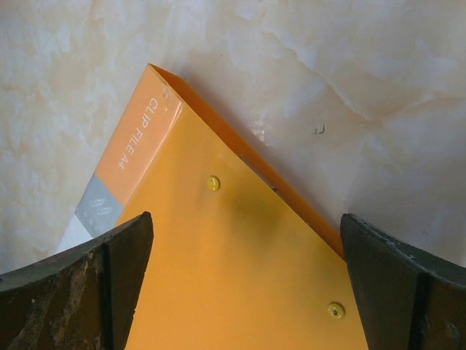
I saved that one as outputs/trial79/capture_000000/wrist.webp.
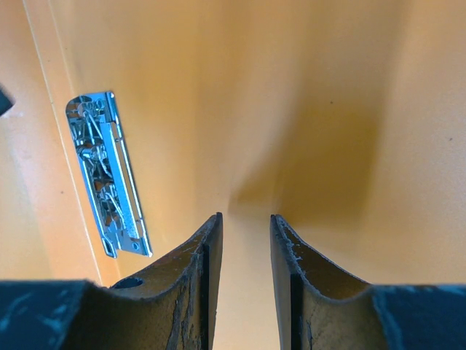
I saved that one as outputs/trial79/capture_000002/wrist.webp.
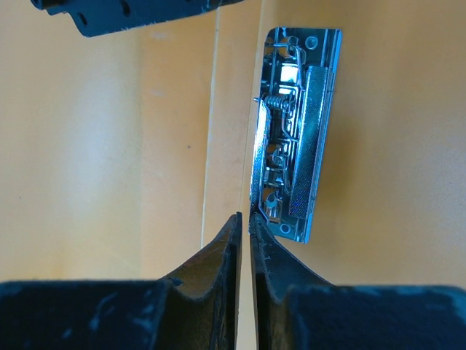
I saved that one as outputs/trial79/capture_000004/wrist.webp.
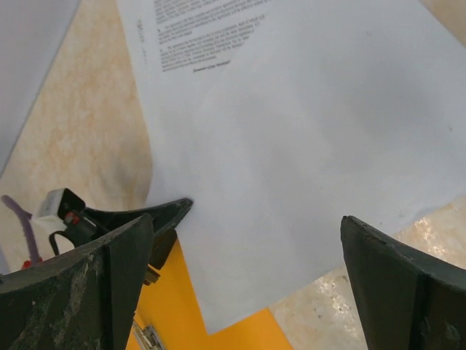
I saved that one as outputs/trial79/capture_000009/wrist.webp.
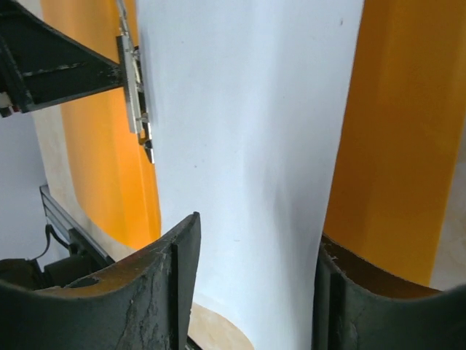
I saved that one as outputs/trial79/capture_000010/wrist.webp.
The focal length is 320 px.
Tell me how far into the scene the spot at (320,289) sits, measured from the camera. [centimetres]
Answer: 8.8 centimeters
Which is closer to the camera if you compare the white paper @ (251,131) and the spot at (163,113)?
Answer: The white paper @ (251,131)
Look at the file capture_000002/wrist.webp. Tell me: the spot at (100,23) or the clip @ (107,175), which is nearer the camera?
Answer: The spot at (100,23)
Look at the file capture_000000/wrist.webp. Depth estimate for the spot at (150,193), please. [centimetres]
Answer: 19.1 centimeters
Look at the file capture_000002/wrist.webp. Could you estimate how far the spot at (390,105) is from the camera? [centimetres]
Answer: 11.3 centimeters
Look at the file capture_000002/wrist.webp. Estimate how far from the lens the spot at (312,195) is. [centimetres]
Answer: 13.9 centimeters
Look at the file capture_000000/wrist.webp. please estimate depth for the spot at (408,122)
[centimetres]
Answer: 12.9 centimeters
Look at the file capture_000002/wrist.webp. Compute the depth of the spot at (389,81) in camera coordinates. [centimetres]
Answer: 11.1 centimeters
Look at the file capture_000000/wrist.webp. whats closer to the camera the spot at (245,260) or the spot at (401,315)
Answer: The spot at (401,315)
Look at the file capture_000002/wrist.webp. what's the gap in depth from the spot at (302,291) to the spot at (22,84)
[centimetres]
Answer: 14.3 centimeters
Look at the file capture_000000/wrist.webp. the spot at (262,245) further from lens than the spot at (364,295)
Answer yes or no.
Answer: Yes
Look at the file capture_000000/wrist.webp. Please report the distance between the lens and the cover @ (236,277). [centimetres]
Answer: 17.1 centimeters
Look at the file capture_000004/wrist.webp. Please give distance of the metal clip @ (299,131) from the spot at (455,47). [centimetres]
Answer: 6.7 centimeters
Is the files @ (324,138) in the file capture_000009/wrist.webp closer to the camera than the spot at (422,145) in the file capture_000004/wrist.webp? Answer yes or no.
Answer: No
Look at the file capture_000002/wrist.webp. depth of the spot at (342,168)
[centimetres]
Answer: 12.9 centimeters
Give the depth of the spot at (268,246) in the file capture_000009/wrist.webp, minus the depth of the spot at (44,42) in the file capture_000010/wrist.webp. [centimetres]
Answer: 8.7 centimeters
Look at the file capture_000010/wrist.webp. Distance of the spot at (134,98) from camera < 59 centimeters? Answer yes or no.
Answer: Yes
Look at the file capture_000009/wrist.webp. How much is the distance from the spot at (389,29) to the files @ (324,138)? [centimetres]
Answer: 9.4 centimeters
